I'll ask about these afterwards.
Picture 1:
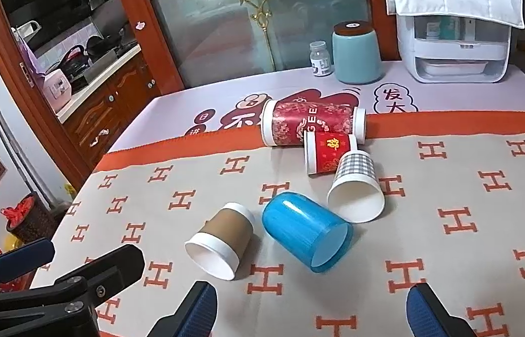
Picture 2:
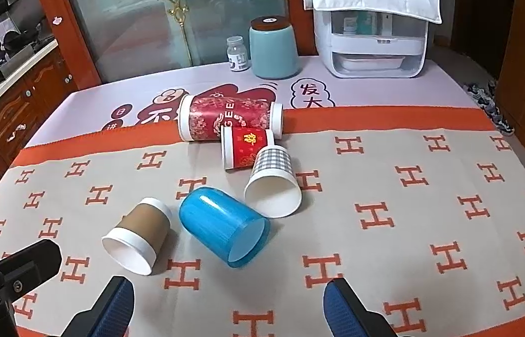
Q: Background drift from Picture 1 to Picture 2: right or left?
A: left
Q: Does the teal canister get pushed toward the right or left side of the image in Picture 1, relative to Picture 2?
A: right
